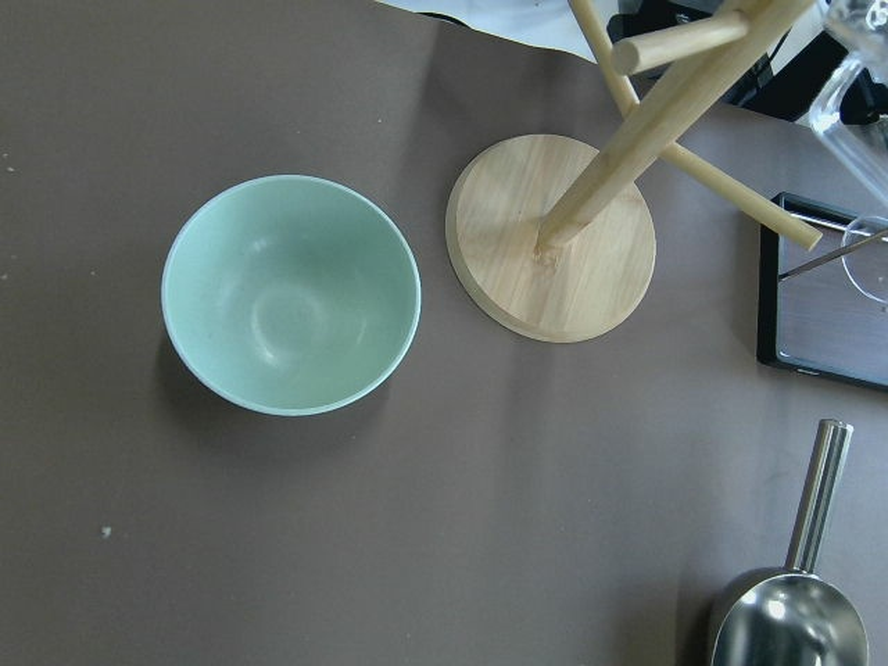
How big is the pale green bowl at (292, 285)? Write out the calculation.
True span: about 13.3 cm
Edge pixels: (161, 294), (419, 294)
Span in the image = 419 - 161 = 258 px
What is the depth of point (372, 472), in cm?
38.2
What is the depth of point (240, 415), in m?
0.37
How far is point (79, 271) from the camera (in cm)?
37.6
